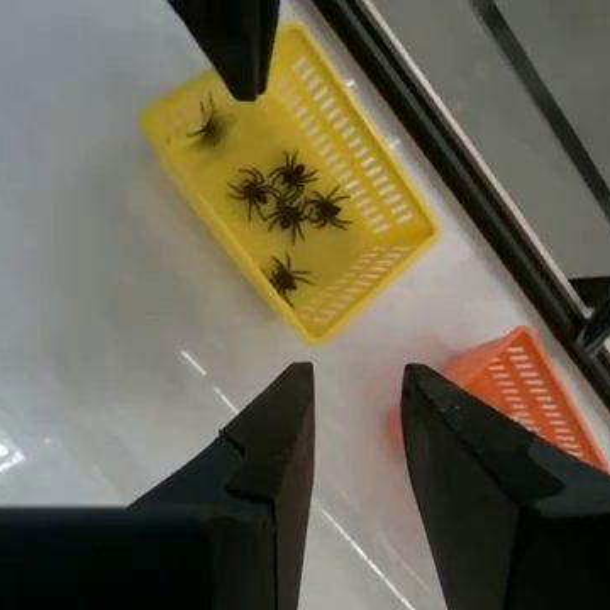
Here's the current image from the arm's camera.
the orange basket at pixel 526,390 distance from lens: 38.6 cm
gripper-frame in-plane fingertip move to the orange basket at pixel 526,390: right: 13.4 cm and down: 13.6 cm
